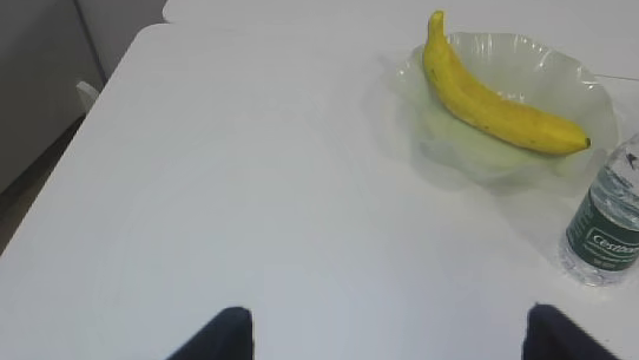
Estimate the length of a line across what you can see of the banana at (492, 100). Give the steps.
Actual span ≈ 17.0 cm
Endpoints: (425, 44), (556, 154)
Span in pixels = √((556 - 425)² + (154 - 44)²) = 171 px
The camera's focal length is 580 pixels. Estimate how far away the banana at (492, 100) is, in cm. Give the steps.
Depth = focal length × actual span / span in pixels = 580 × 17.0 / 171 = 57.7 cm
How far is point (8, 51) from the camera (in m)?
1.391
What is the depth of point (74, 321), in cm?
43.8
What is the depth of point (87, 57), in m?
1.671
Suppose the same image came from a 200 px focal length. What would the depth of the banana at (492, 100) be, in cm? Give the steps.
Depth = focal length × actual span / span in pixels = 200 × 17.0 / 171 = 19.9 cm
